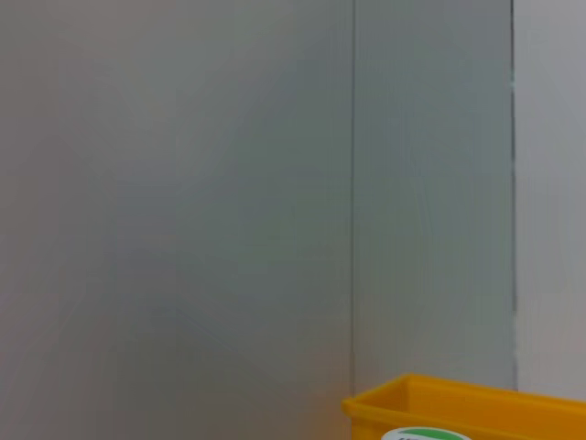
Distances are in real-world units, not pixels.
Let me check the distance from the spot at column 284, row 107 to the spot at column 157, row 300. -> 21.4 cm
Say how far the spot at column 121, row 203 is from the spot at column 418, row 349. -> 42.6 cm
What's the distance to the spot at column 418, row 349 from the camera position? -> 67.5 cm
